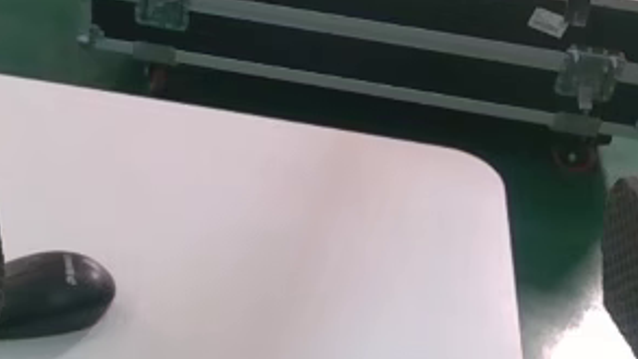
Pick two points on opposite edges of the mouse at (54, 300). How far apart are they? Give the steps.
Real span ≈ 5.3 cm
Opposite edges: (54, 253), (54, 333)
Span in the image = 333 - 253 = 80 px
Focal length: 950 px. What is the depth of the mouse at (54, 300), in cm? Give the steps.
Distance from the camera = focal length * real span / span in the image = 950 * 5.3 / 80 = 62.9 cm
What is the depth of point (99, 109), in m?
0.858
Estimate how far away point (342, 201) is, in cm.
77.9
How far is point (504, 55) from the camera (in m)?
1.945
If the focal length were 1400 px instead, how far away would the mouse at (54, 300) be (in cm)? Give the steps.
Distance from the camera = focal length * real span / span in the image = 1400 * 5.3 / 80 = 92.8 cm
